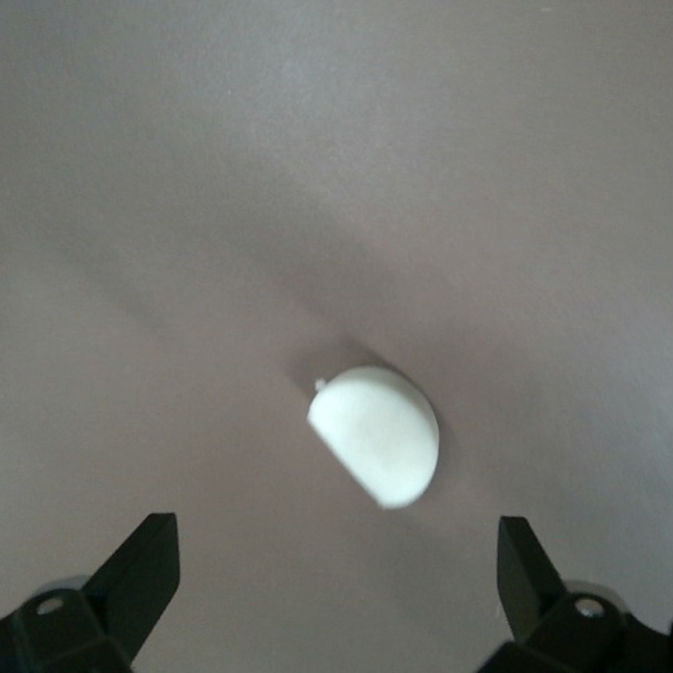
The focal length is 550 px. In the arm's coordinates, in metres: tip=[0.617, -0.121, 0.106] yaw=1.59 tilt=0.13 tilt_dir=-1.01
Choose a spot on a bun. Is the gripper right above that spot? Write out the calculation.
Bun: at (375, 436)
Spot straight below the gripper: (367, 457)
Gap right in the picture ≈ 0.003 m
Gap up in the picture ≈ 0.009 m
Picture right, in the arm's axes = (cos(yaw), sin(yaw)) = (cos(1.59), sin(1.59)) = (-0.019, 1.000)
Picture up, in the arm's axes = (-sin(yaw), cos(yaw)) = (-1.000, -0.019)
Move = gap right * picture right + gap up * picture up = 0.003 * (-0.019, 1.000) + 0.009 * (-1.000, -0.019) = (-0.009, 0.003) m
New position = tip + move = (0.617, -0.121) + (-0.009, 0.003) = (0.608, -0.118) m
Length of the move = sqrt((-0.009)^2 + 0.003^2) = 0.009 m
Lined up (within 0.02 m)? 0.009 < 0.02, so yes
